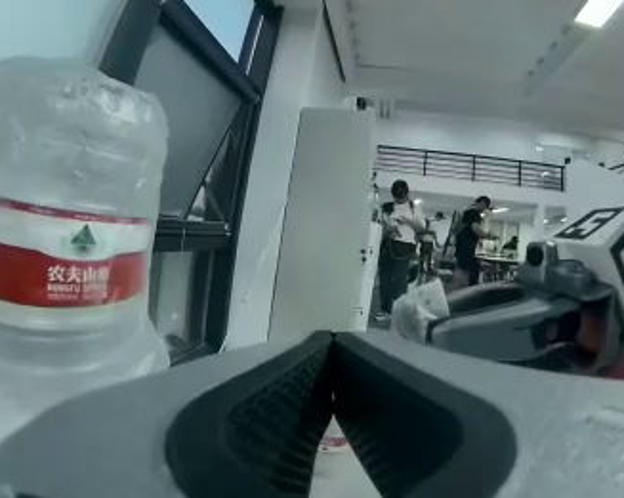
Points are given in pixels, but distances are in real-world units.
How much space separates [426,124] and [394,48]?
1.39m

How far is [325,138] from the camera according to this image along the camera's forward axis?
5.038 ft

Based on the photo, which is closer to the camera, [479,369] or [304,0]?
[479,369]

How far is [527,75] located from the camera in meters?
2.07

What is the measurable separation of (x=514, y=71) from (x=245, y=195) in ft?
9.07

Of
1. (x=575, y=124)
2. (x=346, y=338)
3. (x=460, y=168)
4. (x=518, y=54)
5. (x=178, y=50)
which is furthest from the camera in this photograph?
(x=460, y=168)

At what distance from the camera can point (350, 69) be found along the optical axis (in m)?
2.58

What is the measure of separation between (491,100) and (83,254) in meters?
3.39

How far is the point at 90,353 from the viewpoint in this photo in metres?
0.29

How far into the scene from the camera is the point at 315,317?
1.57 meters

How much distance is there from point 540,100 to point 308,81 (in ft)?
8.68

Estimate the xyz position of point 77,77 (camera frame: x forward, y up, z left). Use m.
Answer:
(0.224, 0.169, 0.254)

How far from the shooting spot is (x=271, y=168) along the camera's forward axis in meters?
1.58

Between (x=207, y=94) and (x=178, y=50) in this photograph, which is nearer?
(x=178, y=50)

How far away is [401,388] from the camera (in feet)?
0.24

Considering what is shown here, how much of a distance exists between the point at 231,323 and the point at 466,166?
3341 millimetres

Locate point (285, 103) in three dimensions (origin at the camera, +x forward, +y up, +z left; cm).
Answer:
(156.8, 85.8, 16.9)

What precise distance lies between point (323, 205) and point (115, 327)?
4.299ft

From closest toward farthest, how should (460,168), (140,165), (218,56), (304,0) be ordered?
(140,165), (218,56), (304,0), (460,168)

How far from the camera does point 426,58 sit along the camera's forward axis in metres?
2.24

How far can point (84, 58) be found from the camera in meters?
0.61

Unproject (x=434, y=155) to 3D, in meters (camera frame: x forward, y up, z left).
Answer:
(3.408, 1.187, -1.596)

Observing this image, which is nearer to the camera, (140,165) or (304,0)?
(140,165)
